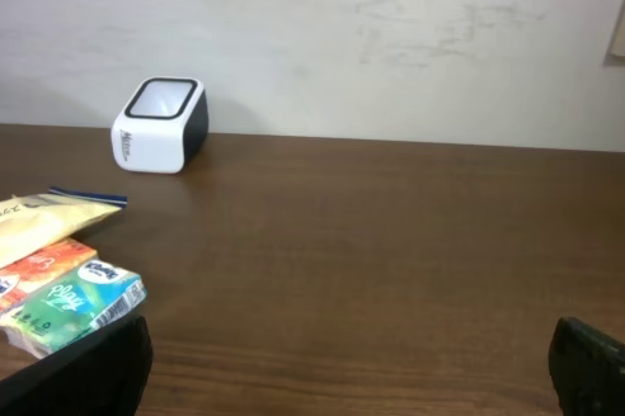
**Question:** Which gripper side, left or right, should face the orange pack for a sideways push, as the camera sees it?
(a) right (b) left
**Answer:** (b) left

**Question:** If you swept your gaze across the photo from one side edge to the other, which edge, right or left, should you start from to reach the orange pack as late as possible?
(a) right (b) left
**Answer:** (a) right

